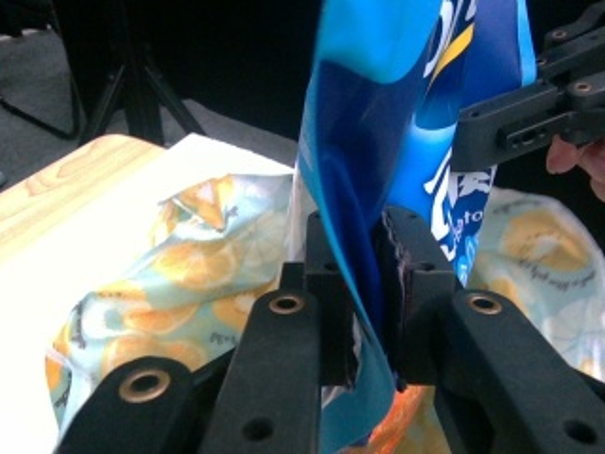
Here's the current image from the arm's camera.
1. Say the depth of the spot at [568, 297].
19.8 cm
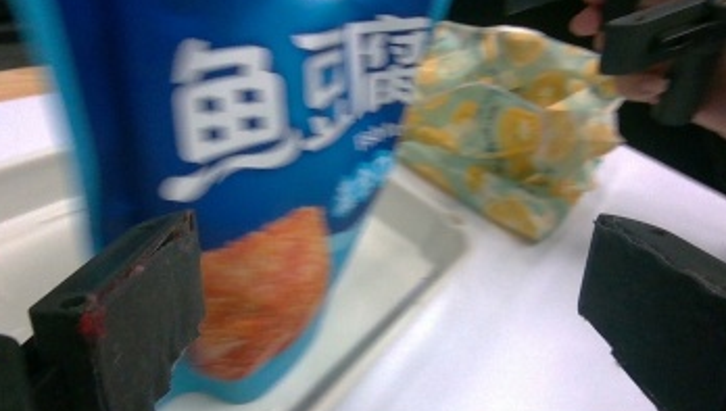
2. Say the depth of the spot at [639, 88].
28.4 cm
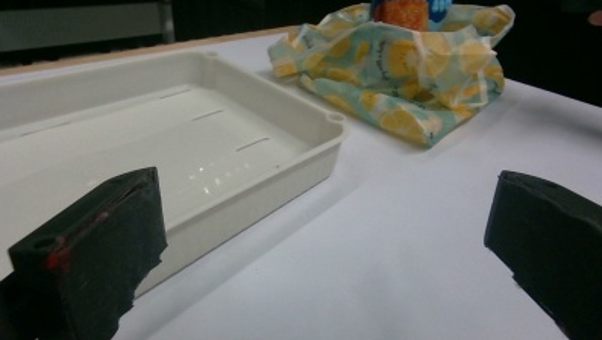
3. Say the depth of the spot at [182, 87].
34.2 cm
